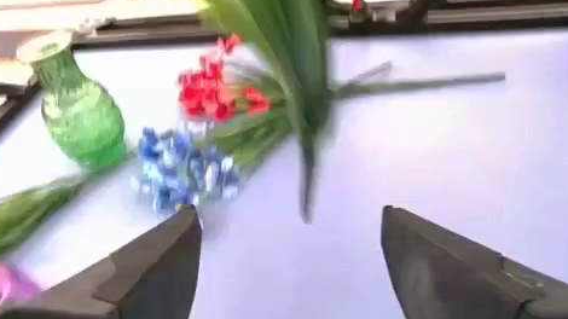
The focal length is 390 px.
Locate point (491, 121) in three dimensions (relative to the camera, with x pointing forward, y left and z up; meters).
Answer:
(0.388, -0.198, 0.037)

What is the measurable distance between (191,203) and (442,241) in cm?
29.2

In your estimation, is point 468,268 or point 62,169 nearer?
point 468,268

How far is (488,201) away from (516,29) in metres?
0.281

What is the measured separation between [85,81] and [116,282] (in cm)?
35.6

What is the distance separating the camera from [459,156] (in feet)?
1.188

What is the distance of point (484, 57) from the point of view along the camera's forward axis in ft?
1.509

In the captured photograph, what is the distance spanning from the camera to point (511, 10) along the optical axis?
1.652ft

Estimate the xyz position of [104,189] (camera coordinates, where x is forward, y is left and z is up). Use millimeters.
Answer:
(382, 181, -30)

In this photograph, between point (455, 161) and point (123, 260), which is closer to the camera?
point (123, 260)

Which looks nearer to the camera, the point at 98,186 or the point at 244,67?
the point at 98,186

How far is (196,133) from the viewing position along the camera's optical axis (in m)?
0.369

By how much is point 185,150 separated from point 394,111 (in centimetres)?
21.7

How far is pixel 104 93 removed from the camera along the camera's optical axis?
1.246 feet

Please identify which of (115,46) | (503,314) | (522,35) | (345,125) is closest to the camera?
(503,314)

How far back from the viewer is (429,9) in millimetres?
503

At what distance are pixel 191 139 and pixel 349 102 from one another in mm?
179

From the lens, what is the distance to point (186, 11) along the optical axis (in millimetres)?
615

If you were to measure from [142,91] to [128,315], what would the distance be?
18.90 inches

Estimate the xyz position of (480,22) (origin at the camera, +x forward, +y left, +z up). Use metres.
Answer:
(0.497, -0.242, 0.170)

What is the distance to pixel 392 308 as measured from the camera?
27.4 cm

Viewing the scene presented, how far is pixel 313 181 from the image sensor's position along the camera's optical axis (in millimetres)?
358

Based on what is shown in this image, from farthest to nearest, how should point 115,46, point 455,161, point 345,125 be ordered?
1. point 115,46
2. point 345,125
3. point 455,161
